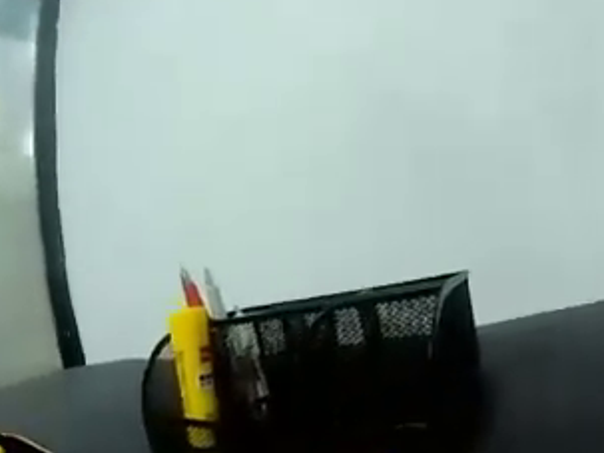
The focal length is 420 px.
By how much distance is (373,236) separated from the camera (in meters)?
0.631

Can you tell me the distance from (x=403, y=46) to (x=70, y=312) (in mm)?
1006

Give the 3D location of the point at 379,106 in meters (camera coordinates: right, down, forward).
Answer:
(0.118, -0.185, 0.624)

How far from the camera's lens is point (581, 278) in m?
0.484

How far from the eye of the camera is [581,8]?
463mm

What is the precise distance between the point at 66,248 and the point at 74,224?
0.077m

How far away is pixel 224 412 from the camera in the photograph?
306 mm

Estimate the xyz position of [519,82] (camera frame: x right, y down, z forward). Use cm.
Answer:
(30.4, -21.1, 52.1)

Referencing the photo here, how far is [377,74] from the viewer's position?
0.624 meters

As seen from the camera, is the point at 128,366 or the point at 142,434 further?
the point at 128,366

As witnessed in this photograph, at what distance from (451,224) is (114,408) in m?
0.522

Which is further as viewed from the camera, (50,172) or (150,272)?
(50,172)

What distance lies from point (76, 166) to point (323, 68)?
0.713m

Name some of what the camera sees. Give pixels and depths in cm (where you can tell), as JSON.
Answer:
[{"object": "black mesh holder", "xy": [339, 364]}, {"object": "yellow glue stick", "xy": [192, 370], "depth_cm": 30.4}]

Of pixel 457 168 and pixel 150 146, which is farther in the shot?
pixel 150 146

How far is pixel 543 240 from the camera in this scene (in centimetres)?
51.2

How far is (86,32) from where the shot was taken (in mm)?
1005

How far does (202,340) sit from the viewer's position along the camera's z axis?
0.311 m
